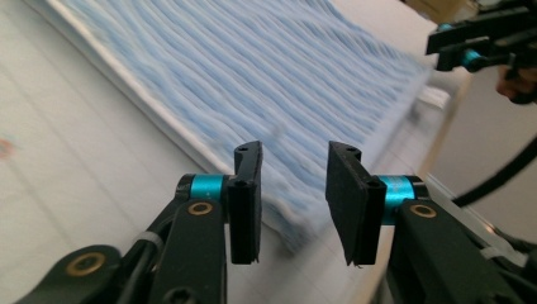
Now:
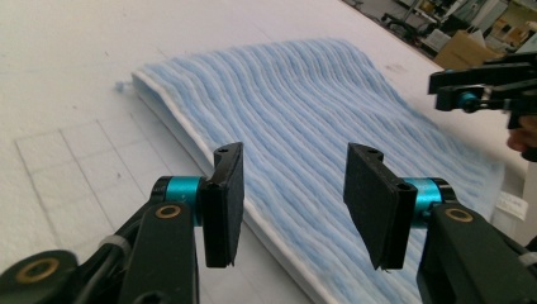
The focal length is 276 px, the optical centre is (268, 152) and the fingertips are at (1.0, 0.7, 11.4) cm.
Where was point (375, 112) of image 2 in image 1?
[304, 19]
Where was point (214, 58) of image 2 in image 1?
out of view
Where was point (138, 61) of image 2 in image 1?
out of view
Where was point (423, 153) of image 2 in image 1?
[352, 57]
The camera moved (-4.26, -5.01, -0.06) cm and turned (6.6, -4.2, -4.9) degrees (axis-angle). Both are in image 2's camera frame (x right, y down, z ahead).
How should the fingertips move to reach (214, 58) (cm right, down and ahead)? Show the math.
Match in image 1: out of view, so can't triangulate
Depth by eye: about 22.9 cm
Right of the camera = (x - centre x) * depth / focal length = (214 - 268) * 22.9 / 276 = -4.5 cm
Down from the camera = (y - centre y) * depth / focal length = (58 - 152) * 22.9 / 276 = -7.8 cm
From the fingertips = (right, down, depth) - fingertips = (-4.5, -7.8, 22.9) - (1.0, 0.7, 11.4) = (-5.5, -8.5, 11.5) cm
Between the fingers? no
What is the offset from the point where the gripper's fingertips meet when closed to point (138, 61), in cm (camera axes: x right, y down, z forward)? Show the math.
Match in image 1: out of view, so can't triangulate
Depth by eye: about 22.1 cm
Right of the camera = (x - centre x) * depth / focal length = (138 - 268) * 22.1 / 276 = -10.4 cm
Down from the camera = (y - centre y) * depth / focal length = (61 - 152) * 22.1 / 276 = -7.3 cm
From the fingertips = (right, down, depth) - fingertips = (-10.4, -7.3, 22.1) - (1.0, 0.7, 11.4) = (-11.4, -8.0, 10.7) cm
Between the fingers? no
